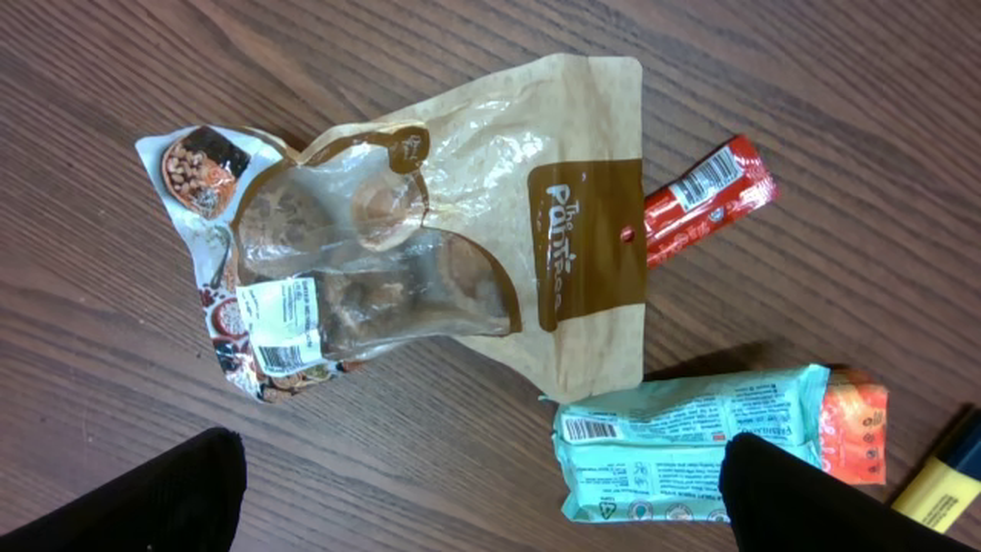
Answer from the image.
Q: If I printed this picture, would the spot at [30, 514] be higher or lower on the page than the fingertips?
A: lower
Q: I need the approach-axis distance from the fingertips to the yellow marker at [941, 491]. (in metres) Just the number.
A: 0.120
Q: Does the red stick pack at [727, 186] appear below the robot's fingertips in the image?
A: no
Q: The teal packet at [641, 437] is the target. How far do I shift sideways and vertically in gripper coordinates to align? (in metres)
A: right: 0.075 / down: 0.101
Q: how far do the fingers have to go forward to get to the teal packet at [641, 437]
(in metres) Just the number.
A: 0.114
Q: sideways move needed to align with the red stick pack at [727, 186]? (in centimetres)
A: right: 11.1
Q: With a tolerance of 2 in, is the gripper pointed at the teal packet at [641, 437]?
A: no
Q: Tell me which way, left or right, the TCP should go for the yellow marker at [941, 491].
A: right
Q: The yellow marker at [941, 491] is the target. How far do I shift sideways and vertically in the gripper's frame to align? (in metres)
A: right: 0.241 / down: 0.142
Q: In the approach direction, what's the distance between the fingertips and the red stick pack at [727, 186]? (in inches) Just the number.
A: 6.1
